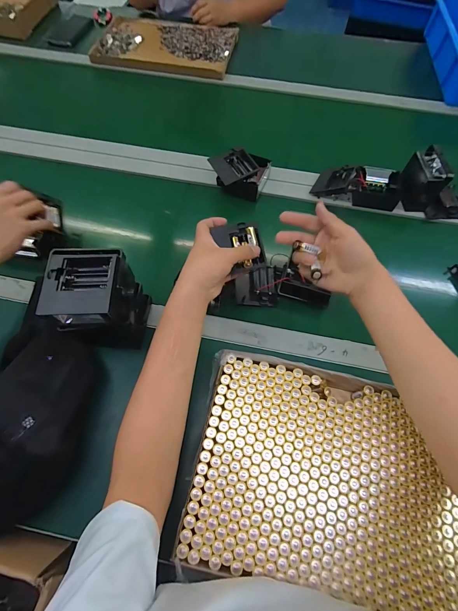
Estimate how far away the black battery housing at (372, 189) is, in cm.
63.1
